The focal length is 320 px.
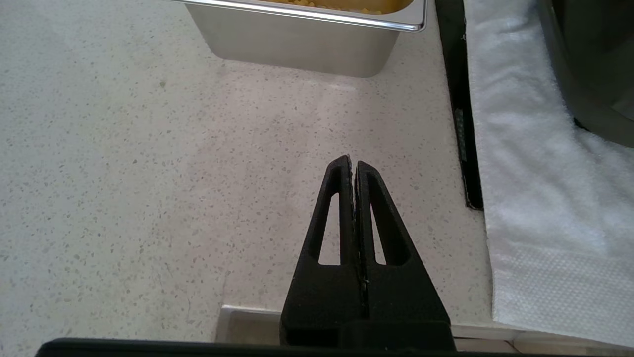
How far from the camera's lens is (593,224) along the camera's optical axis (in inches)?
11.44

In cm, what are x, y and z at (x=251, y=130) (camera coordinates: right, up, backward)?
(-7.3, 5.8, -35.3)

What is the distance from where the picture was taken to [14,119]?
1.197ft

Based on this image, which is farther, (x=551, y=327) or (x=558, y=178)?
(x=558, y=178)

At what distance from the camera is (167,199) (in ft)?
1.044

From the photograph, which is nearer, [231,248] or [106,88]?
[231,248]

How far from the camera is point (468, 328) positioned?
0.267 metres

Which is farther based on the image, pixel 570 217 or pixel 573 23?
pixel 573 23

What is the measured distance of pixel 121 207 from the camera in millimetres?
315

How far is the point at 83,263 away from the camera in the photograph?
291 mm

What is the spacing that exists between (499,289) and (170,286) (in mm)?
285

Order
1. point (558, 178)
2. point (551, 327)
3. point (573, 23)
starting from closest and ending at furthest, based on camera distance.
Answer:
1. point (551, 327)
2. point (558, 178)
3. point (573, 23)

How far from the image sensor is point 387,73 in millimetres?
390

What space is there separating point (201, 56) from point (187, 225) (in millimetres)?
224

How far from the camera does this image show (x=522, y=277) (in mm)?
277

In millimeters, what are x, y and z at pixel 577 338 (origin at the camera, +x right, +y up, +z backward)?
(211, -126, -260)

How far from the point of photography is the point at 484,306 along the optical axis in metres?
0.270

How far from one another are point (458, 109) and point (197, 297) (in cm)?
33.0

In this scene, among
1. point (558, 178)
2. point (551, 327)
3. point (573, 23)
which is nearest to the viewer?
point (551, 327)

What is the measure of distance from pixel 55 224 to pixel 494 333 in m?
0.414

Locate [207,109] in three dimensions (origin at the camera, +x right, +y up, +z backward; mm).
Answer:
(-126, 84, -367)

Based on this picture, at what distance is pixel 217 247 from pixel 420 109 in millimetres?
262

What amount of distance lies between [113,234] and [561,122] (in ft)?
1.531
